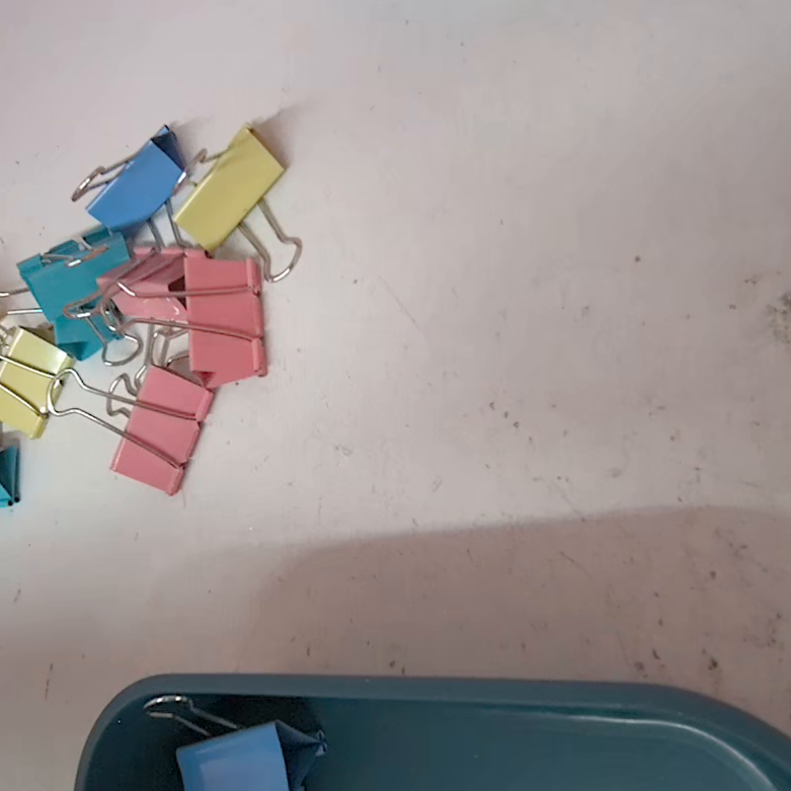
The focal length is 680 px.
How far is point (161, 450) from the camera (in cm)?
32.9
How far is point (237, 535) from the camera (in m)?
0.309
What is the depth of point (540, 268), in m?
0.251
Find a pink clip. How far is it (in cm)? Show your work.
Location: (173, 402)
Edges: (143, 482), (182, 377)
Size in pixels = sqrt((182 - 143)**2 + (482 - 377)**2) = 112 px
Real size ~ 5.1 cm
Depth = focal length * real size / size in pixels = 680 * 5.1 / 112 = 31.0 cm
